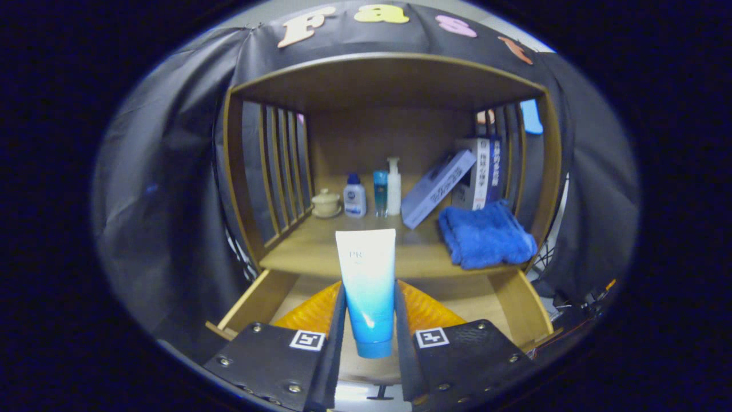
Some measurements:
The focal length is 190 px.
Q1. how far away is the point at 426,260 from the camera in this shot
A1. 32.3 cm

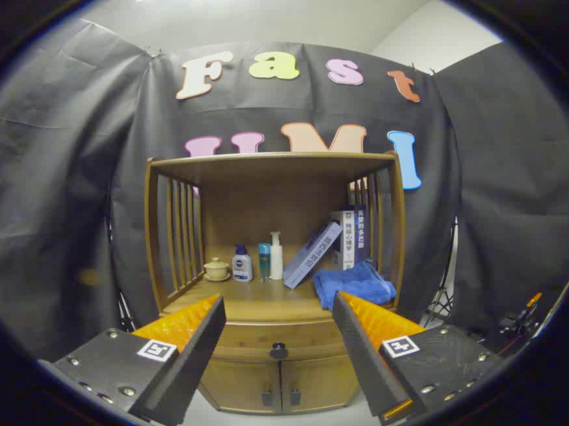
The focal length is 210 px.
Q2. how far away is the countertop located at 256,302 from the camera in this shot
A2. 49.0 cm

